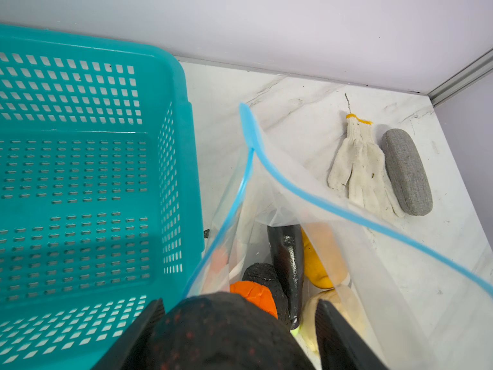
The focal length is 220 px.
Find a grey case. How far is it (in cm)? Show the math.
Pixel: (406, 171)
Opposite edges: (391, 129), (421, 215)
Size in pixels = sqrt((421 - 391)**2 + (215 - 129)**2) = 91 px
Physical size ~ 16.0 cm
Depth = focal length * physical size / size in pixels = 220 * 16.0 / 91 = 38.7 cm
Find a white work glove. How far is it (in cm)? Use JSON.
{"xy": [359, 168], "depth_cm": 38.8}
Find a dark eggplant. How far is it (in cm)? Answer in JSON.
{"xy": [287, 261], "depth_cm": 26.4}
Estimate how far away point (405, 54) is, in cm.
45.4
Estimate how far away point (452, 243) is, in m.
0.425
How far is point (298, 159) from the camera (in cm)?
37.4
